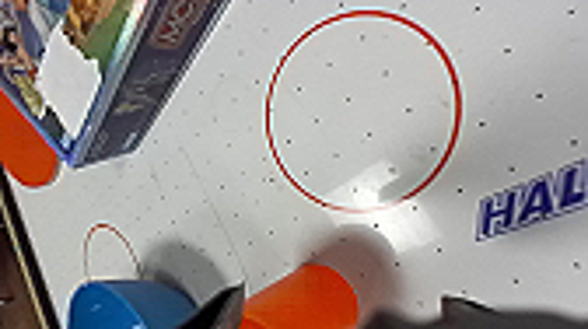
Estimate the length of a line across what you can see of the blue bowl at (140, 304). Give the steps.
Physical span: about 11.8 cm
Opposite edges: (71, 304), (194, 304)
Apparent span = 194 - 71 = 123 px
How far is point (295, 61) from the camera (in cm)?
21.1
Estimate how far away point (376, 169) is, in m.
0.192
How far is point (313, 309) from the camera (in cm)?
17.2
